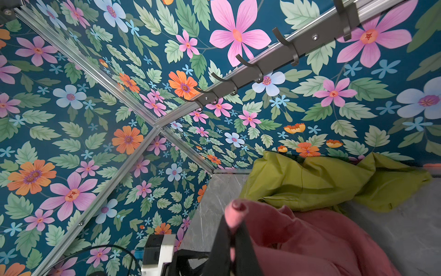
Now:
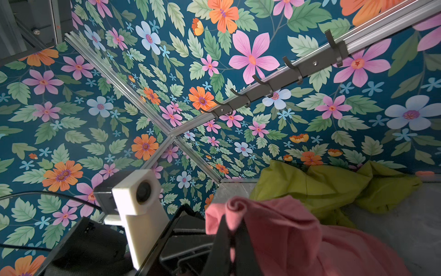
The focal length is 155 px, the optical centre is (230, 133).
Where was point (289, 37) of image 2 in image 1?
[282, 3]
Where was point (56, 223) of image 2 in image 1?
[30, 228]
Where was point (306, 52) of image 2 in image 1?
[304, 22]
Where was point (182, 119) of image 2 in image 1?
[166, 108]
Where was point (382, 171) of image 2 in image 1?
[386, 164]
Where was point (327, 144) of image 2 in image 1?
[325, 134]
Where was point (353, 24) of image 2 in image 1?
out of view
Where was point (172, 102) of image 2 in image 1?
[152, 89]
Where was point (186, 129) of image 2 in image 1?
[172, 119]
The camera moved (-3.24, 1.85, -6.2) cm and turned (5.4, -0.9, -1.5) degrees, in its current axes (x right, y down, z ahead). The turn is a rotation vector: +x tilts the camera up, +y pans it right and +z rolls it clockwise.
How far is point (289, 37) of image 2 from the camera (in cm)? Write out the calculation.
Match in image 1: (282, 3)
Lens distortion: small, but non-square pixels can throw off triangulation
Depth by eye ~ 33.7 cm
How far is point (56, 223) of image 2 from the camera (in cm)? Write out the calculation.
Match in image 1: (30, 228)
Lens distortion: small, but non-square pixels can throw off triangulation
Depth by eye ~ 52.2 cm
